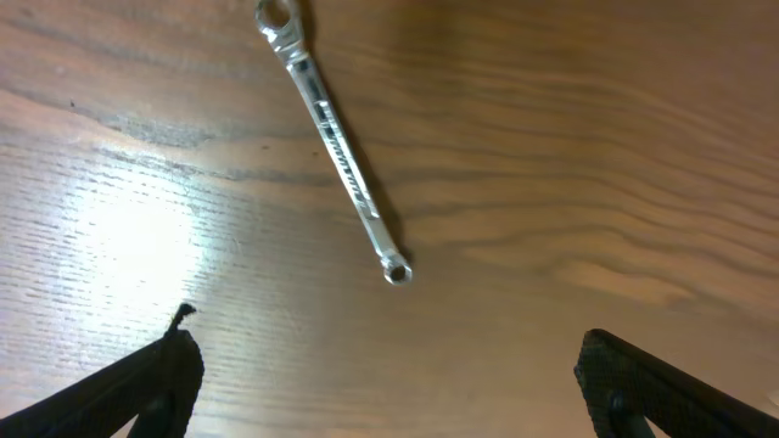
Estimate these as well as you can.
For the fingers to line up with the long chrome steel wrench at (285,35), the hand should shift 4.8 cm to the left.
Measured along the approach axis, the fingertips are short of the long chrome steel wrench at (285,35) by 12.9 cm.
Seen from the wrist camera, the long chrome steel wrench at (285,35) sits off the gripper axis vertically, at 7.2 cm up.
